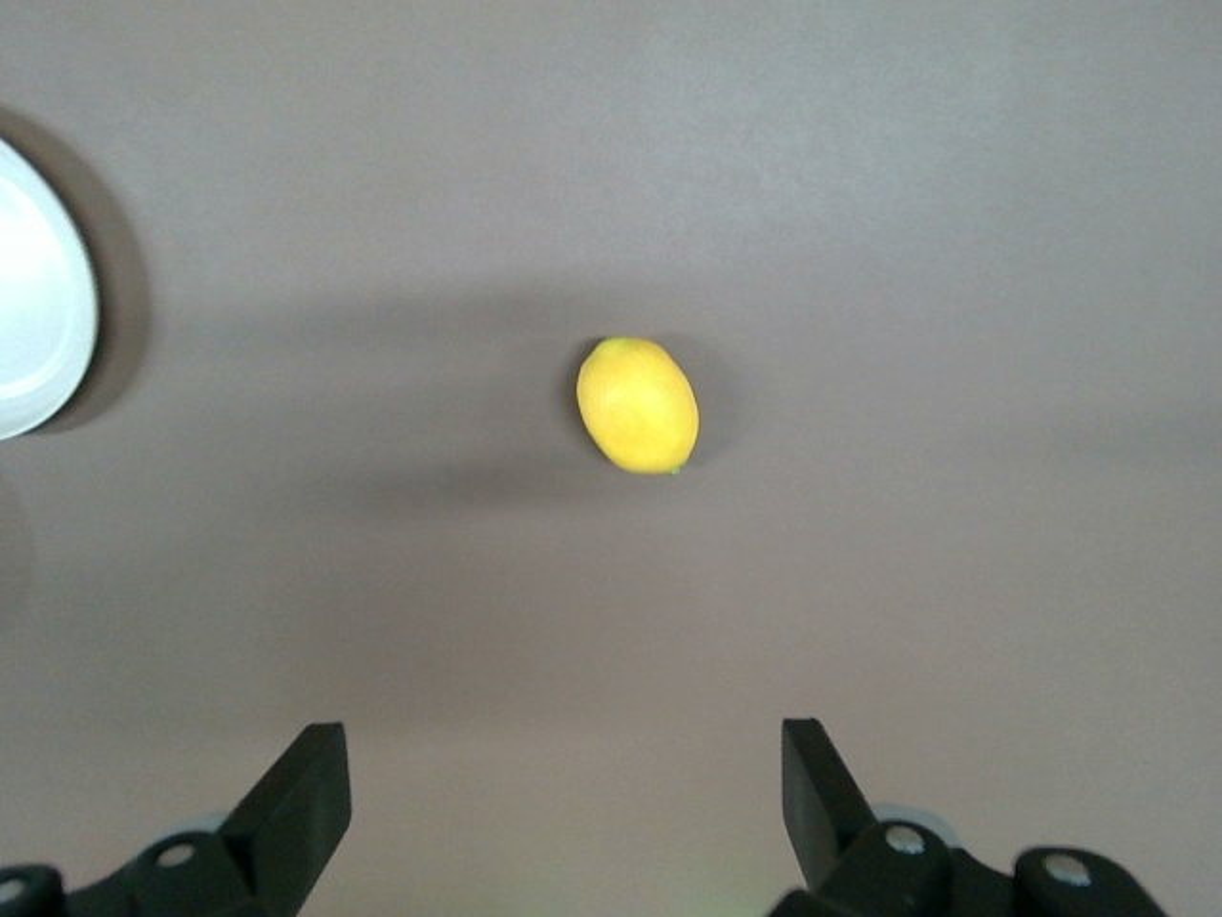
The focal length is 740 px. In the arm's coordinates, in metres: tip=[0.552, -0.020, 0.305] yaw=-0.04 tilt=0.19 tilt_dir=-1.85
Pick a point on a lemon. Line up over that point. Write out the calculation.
Lemon: at (634, 392)
Spot straight below the gripper: (612, 427)
Gap right in the image ≈ 0.013 m
Gap up in the image ≈ 0.021 m
Image right, in the arm's axes = (cos(yaw), sin(yaw)) = (cos(-0.04), sin(-0.04)) = (0.999, -0.040)
Image up, in the arm's axes = (-sin(yaw), cos(yaw)) = (0.040, 0.999)
Move = gap right * image right + gap up * image up = 0.013 * (0.999, -0.040) + 0.021 * (0.040, 0.999) = (0.014, 0.020) m
New position = tip + move = (0.552, -0.020) + (0.014, 0.020) = (0.566, 0.000) m
Distance to move = sqrt(0.014^2 + 0.020^2) = 0.024 m
Lined up before moving (within 0.02 m)? 0.024 >= 0.02, so no
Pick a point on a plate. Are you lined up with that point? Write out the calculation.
Plate: at (48, 291)
Spot straight below the gripper: (612, 427)
Gap right in the image ≈ -0.330 m
Gap up in the image ≈ 0.077 m
Image right, in the arm's axes = (cos(yaw), sin(yaw)) = (cos(-0.04), sin(-0.04)) = (0.999, -0.040)
Image up, in the arm's axes = (-sin(yaw), cos(yaw)) = (0.040, 0.999)
Move = gap right * image right + gap up * image up = -0.330 * (0.999, -0.040) + 0.077 * (0.040, 0.999) = (-0.327, 0.090) m
New position = tip + move = (0.552, -0.020) + (-0.327, 0.090) = (0.225, 0.070) m
Distance to move = sqrt((-0.327)^2 + 0.090^2) = 0.339 m
Lined up (within 0.02 m)? 0.339 >= 0.02, so no
